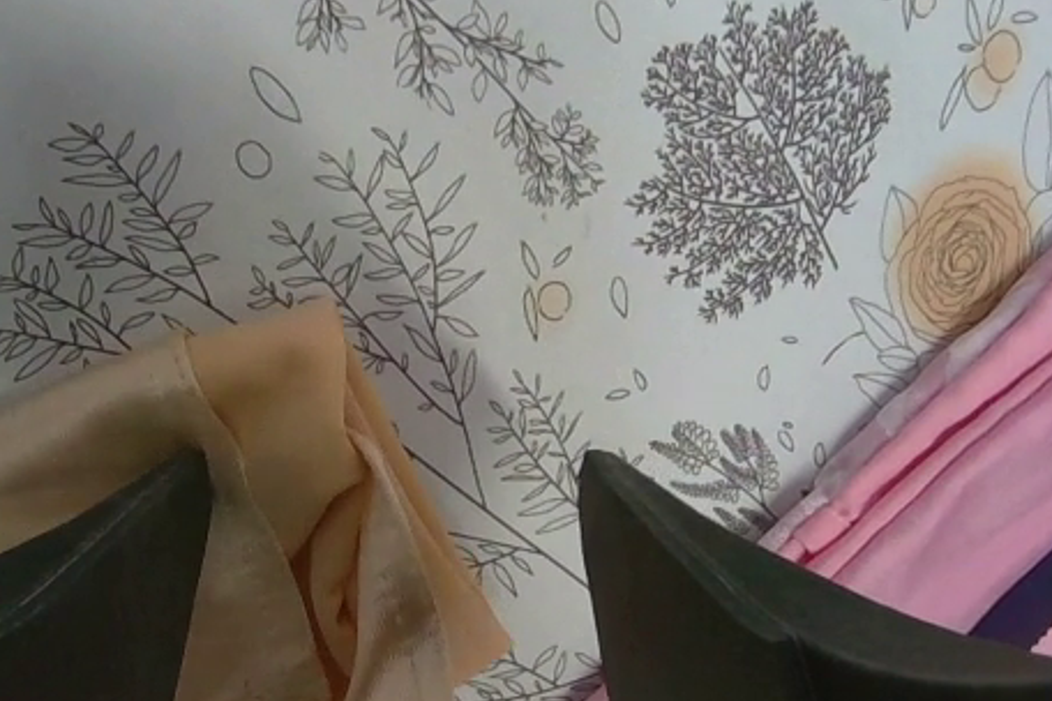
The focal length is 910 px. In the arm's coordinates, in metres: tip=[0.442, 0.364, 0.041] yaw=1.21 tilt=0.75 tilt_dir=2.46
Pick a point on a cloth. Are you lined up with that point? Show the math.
Cloth: pixel (340, 623)
Where the gripper would land, going straight down: (391, 472)
Gap right in the image ≈ -0.009 m
Gap up in the image ≈ -0.025 m
Image right, in the arm's axes = (cos(yaw), sin(yaw)) = (cos(1.21), sin(1.21)) = (0.353, 0.936)
Image up, in the arm's axes = (-sin(yaw), cos(yaw)) = (-0.936, 0.353)
Move = gap right × image right + gap up × image up = -0.009 × (0.353, 0.936) + (-0.025) × (-0.936, 0.353) = (0.020, -0.017) m
Goal = tip + move = (0.442, 0.364) + (0.020, -0.017) = (0.462, 0.347) m
Length of the move = √(0.020² + (-0.017)²) = 0.026 m
Lined up (within 0.02 m)? 0.026 ≥ 0.02, so no
